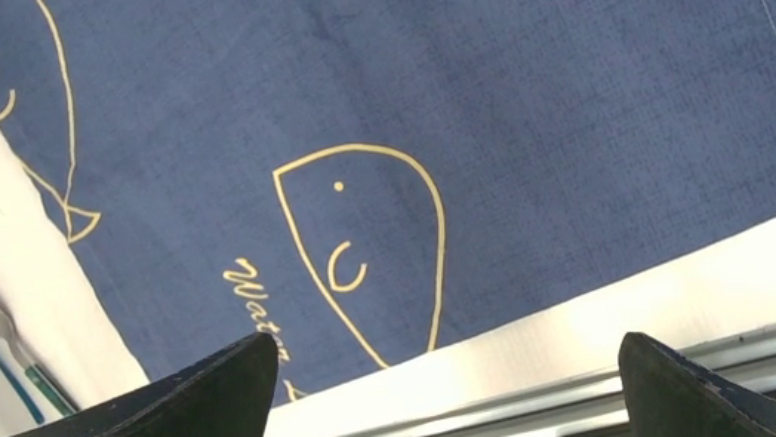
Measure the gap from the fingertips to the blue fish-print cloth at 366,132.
9.5 in from the fingertips.
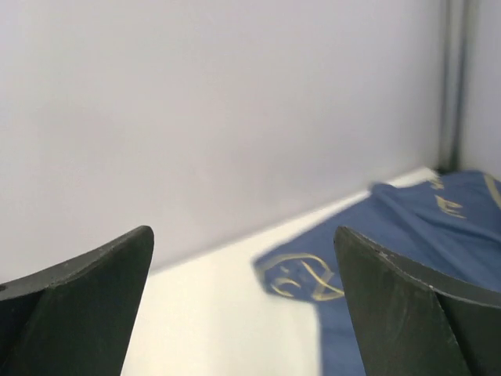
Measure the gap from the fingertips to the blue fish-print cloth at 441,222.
17.0 in from the fingertips.
